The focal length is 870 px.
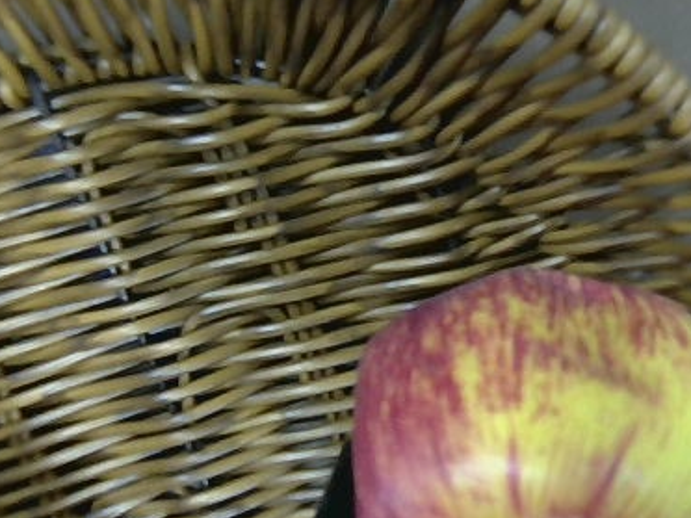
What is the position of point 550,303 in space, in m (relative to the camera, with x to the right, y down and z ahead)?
(0.029, 0.006, 0.122)

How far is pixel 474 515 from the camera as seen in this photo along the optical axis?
11.1 centimetres

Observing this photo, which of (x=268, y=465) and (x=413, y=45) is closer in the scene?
(x=413, y=45)

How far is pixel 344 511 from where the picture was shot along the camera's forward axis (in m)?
0.124

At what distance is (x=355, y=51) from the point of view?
16.8cm

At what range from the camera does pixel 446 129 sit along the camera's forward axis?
0.586 ft

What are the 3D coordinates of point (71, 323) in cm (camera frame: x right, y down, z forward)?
(-5.9, 1.4, 19.7)

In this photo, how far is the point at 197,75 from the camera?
177 mm

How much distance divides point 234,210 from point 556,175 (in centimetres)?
6.8

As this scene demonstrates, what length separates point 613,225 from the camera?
178 millimetres

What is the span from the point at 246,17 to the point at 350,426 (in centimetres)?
9.7

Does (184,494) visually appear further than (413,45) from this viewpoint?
Yes

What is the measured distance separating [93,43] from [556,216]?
100 mm

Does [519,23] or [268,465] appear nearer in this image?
[519,23]

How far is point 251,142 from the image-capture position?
0.186m

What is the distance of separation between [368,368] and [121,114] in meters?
0.085

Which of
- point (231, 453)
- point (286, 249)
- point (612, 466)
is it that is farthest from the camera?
point (231, 453)

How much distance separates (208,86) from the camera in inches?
6.95

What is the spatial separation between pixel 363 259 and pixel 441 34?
0.183ft

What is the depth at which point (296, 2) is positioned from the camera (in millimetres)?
160

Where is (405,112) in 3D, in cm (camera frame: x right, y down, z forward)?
(1.2, -3.0, 17.7)

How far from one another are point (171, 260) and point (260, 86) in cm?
4.4

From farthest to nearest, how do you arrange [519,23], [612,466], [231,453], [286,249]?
1. [231,453]
2. [286,249]
3. [519,23]
4. [612,466]
